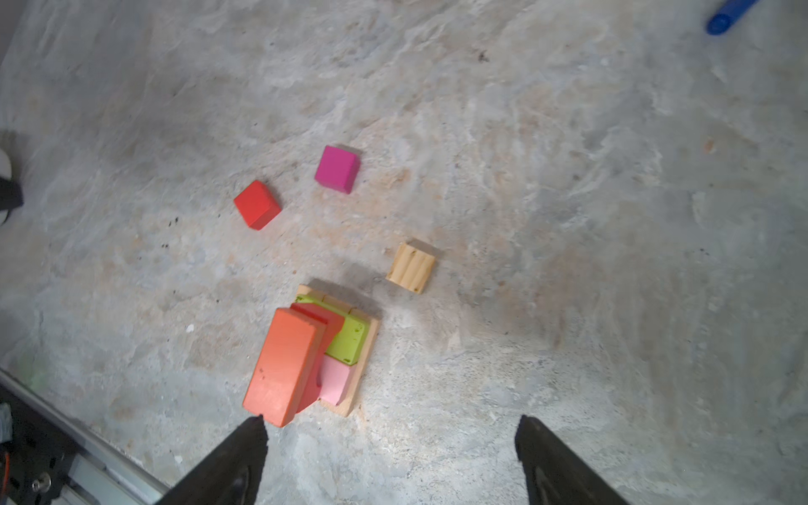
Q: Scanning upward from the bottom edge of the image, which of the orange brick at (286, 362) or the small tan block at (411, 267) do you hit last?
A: The small tan block.
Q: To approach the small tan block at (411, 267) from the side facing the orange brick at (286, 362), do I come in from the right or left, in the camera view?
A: Left.
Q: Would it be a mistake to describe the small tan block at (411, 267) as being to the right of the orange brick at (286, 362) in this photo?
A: No.
